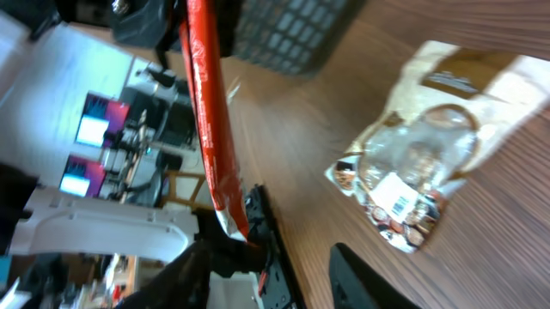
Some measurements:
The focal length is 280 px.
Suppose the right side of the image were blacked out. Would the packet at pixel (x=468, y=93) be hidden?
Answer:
yes
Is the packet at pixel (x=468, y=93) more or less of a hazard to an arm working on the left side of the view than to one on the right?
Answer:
less
